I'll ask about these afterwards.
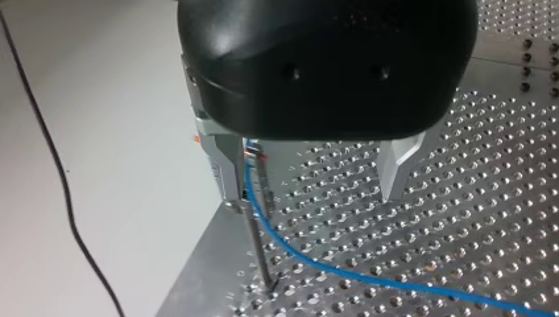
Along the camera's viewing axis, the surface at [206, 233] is 36 cm out.
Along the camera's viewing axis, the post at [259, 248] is 28 cm out.
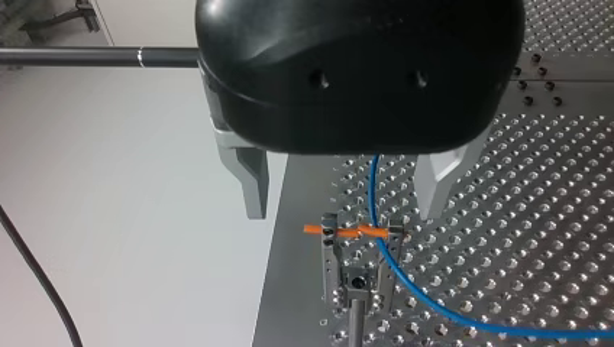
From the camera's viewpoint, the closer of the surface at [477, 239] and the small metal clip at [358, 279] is the small metal clip at [358, 279].
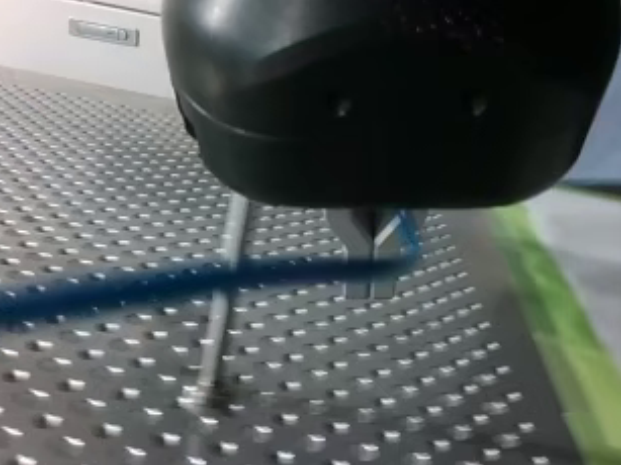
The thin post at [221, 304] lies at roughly 22 cm from the camera.
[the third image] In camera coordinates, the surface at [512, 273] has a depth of 40 cm.
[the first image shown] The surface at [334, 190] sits 38 cm from the camera.
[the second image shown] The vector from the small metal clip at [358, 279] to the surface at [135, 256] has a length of 117 cm.
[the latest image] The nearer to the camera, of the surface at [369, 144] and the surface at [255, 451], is the surface at [369, 144].
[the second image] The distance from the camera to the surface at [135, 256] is 124 cm.
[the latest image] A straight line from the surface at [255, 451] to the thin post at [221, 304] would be 5 cm long.
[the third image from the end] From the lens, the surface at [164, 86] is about 52 cm away.
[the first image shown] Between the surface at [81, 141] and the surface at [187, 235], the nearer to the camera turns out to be the surface at [187, 235].
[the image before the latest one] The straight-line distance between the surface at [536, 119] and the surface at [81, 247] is 123 cm.
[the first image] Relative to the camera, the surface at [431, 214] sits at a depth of 36 cm.
